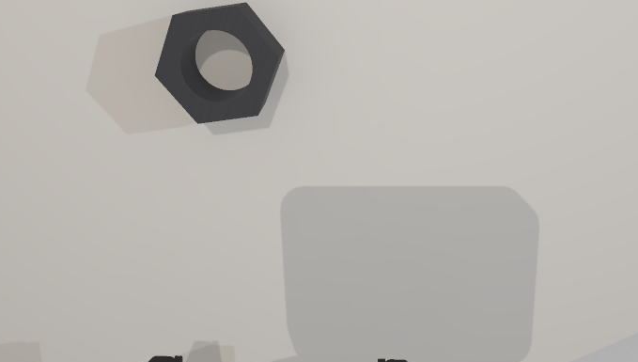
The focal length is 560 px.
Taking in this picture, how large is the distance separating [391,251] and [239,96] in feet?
0.208

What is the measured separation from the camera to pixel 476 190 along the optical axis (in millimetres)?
153

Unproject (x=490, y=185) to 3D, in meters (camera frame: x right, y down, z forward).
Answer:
(0.047, 0.001, 0.152)

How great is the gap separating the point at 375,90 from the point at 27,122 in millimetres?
93

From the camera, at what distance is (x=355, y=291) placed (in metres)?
0.166

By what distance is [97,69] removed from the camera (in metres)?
0.145

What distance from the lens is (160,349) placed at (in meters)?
0.176

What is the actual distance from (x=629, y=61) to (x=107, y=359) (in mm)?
173

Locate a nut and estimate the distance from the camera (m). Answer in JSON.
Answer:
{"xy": [189, 76], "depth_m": 0.136}

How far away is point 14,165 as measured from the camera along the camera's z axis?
6.14 inches

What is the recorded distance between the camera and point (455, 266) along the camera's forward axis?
0.530ft

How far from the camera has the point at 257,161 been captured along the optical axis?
0.501 ft

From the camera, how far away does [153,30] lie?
14.1 cm

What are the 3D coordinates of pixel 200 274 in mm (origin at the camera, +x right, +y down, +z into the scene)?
(-35, 27, 166)
